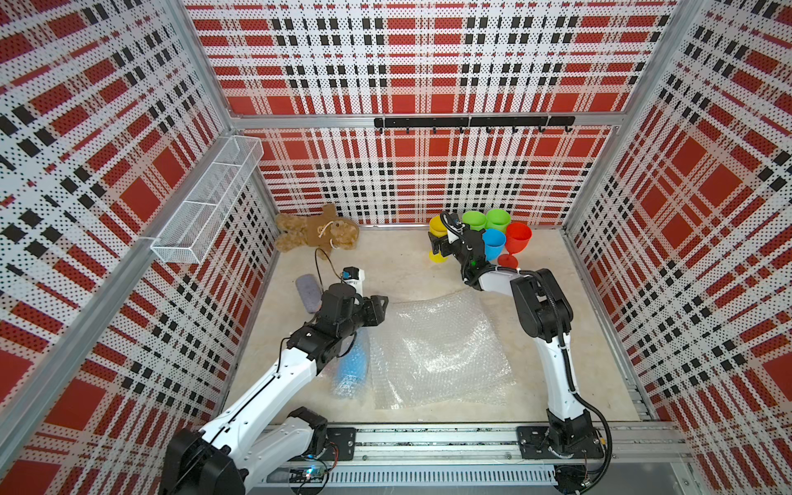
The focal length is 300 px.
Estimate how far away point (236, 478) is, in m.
0.408
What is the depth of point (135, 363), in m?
0.615
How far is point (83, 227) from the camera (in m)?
0.522
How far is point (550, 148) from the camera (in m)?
1.011
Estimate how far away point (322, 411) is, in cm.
80.9
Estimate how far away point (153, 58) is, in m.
0.665
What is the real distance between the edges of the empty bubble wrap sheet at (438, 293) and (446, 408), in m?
0.344
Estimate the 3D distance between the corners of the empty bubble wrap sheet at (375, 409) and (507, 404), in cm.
35.6
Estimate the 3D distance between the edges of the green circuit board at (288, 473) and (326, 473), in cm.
10.9
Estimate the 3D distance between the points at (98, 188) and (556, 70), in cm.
107.0
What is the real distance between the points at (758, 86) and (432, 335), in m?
0.891
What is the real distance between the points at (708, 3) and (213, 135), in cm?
127.3
